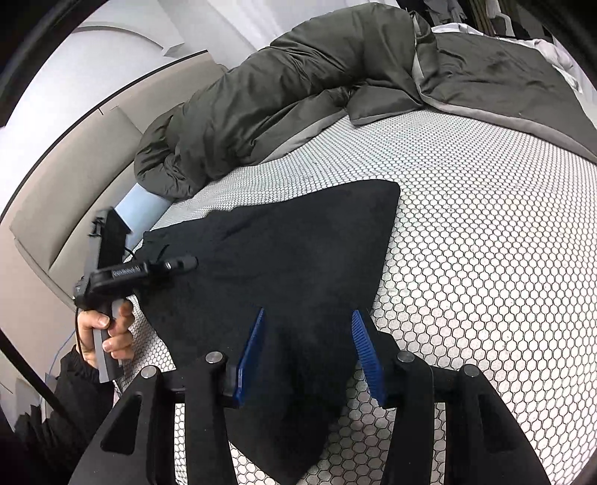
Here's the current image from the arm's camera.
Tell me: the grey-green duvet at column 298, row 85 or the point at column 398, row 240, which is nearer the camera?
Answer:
the point at column 398, row 240
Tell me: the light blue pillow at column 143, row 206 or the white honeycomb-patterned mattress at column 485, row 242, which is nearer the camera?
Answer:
the white honeycomb-patterned mattress
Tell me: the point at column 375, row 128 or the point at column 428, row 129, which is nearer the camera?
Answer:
the point at column 428, row 129
